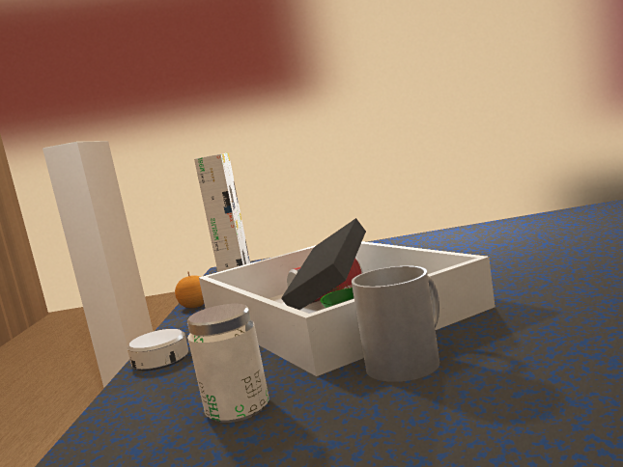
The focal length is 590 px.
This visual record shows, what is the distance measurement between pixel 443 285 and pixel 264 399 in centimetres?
30.3

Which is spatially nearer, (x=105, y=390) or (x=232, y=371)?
(x=232, y=371)

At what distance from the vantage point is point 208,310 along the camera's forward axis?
657 mm

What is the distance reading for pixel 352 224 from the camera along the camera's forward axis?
98.0 cm

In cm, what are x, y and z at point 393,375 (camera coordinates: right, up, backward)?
(9.2, -15.9, -65.8)

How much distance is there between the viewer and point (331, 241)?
96.3 cm

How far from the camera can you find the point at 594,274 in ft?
3.019

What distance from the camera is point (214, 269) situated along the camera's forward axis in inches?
58.82

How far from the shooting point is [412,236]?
1.468 metres

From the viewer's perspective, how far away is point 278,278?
1.113 m

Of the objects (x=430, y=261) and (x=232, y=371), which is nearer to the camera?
(x=232, y=371)

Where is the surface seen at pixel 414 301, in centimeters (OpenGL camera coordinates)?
(11.3, -7.5, -64.6)

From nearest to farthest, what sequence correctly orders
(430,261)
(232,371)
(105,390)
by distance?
(232,371) < (105,390) < (430,261)

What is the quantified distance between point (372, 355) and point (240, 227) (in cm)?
69.7

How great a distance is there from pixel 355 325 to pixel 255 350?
0.155 metres

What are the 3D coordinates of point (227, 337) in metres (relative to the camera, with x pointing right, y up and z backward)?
(-0.087, -0.108, -0.609)

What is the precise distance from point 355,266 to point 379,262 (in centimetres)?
5.4

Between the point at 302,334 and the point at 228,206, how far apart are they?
529mm

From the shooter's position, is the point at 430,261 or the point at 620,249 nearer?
the point at 430,261

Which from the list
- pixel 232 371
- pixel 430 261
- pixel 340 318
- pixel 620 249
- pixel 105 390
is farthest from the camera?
pixel 620 249

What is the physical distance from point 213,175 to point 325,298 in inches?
15.11

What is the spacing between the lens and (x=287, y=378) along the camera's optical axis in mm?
719

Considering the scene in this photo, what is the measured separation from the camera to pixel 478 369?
0.655m
